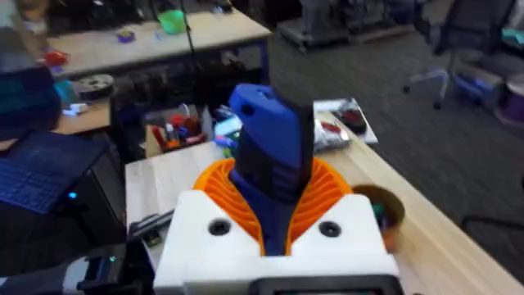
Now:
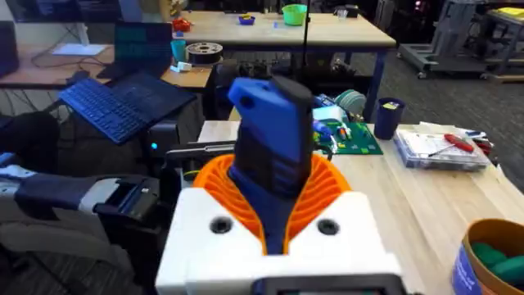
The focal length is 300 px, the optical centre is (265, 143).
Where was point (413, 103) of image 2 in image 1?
[303, 79]
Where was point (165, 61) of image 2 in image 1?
[56, 109]
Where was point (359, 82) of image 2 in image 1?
[252, 75]
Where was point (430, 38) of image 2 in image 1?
[299, 12]
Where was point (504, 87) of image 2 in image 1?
[366, 46]
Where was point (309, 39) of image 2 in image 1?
[195, 47]
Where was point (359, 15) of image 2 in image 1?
[233, 8]
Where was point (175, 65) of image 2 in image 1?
[68, 108]
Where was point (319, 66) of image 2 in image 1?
[212, 66]
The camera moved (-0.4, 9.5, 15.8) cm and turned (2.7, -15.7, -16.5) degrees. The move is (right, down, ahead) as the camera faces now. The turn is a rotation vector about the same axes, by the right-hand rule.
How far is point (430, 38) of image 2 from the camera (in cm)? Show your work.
Match in image 1: (299, 12)
Lens distortion: small
With the camera's turn undone = (299, 12) rotated by (-2.7, 15.7, 16.5) degrees = (422, 46)
Disparity in x = 422 - 430 = -8 px, too small to triangulate
Depth: about 459.3 cm
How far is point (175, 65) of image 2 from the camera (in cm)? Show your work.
Match in image 1: (68, 108)
Lens distortion: small
With the camera's turn undone = (68, 108) rotated by (-2.7, 15.7, 16.5) degrees = (183, 89)
Disparity in y = 89 - 65 = 24 px
Pixels from centre = 89 - 143 = -54 px
Depth = (focal length * move down - pixels from centre * move ahead) / disparity = (300 * 9.5 - (-54) * 15.8) / 24 = (2850 - (-853.2)) / 24 = 3703.2 / 24 = 154.3 cm
